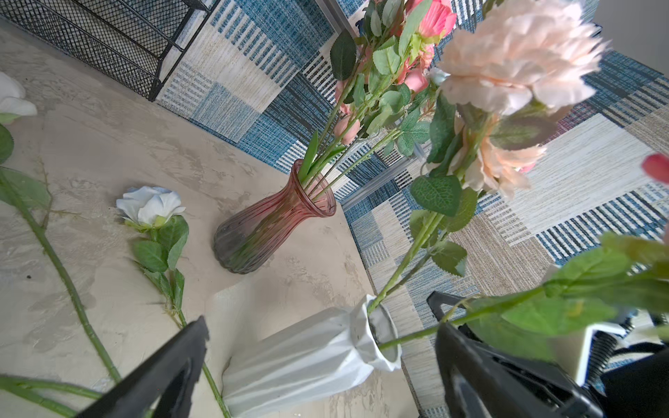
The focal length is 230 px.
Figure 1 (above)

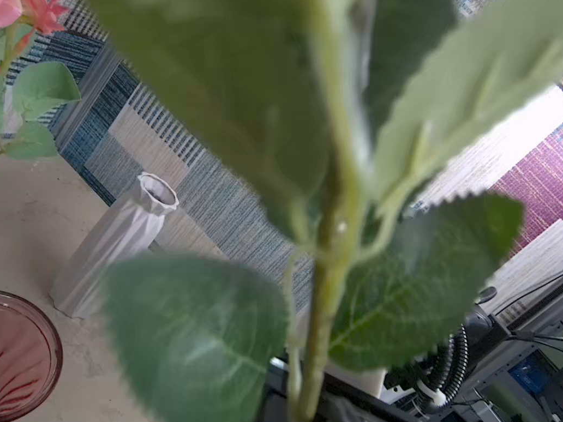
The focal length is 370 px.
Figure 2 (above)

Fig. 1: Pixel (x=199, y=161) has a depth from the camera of 0.506 metres.
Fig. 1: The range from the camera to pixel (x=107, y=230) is 0.312 metres.
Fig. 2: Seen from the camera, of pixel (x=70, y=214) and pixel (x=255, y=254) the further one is pixel (x=255, y=254).
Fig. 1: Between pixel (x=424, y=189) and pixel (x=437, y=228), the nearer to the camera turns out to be pixel (x=424, y=189).
